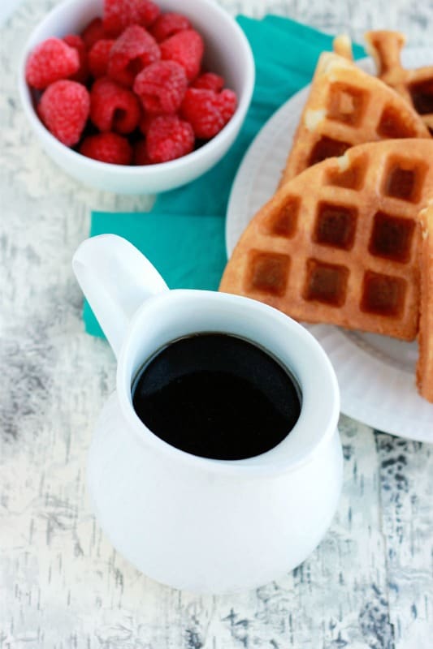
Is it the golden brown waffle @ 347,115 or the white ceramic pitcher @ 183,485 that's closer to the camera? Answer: white ceramic pitcher
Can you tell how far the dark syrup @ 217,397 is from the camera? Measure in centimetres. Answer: 38.9
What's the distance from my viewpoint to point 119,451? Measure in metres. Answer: 0.383
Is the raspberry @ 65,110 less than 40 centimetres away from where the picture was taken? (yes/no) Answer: No.
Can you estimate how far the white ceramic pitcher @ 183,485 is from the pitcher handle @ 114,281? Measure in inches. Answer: 2.5
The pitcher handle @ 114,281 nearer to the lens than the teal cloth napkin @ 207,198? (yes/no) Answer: Yes.
